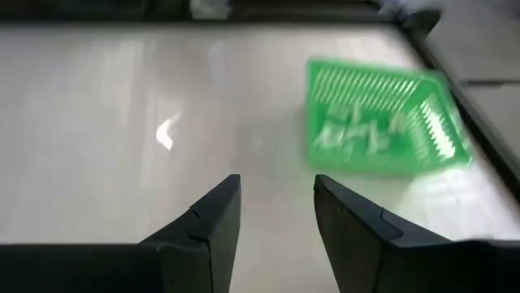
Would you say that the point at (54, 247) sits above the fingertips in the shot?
No.
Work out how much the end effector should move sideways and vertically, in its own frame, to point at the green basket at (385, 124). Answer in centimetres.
You'd move 14.0 centimetres right and 3.3 centimetres down.
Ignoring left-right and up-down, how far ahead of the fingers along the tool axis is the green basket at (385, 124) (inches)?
It's 8.1 inches.
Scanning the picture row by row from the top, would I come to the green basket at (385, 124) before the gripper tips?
Yes.
